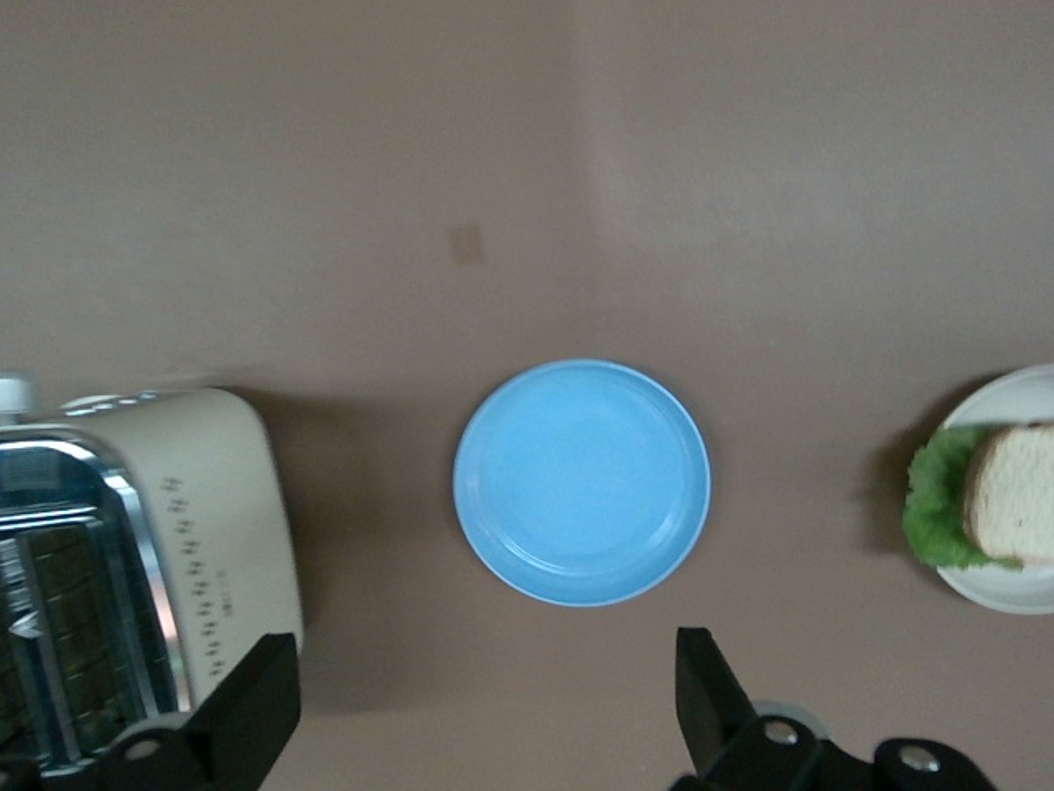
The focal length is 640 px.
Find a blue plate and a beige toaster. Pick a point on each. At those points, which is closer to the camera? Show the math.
Blue plate: at (580, 482), depth ~ 51.3 cm
Beige toaster: at (157, 552), depth ~ 34.9 cm
Depths: 34.9 < 51.3
Closer to the camera: beige toaster
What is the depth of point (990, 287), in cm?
48.9
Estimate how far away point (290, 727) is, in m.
0.142
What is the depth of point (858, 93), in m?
0.467
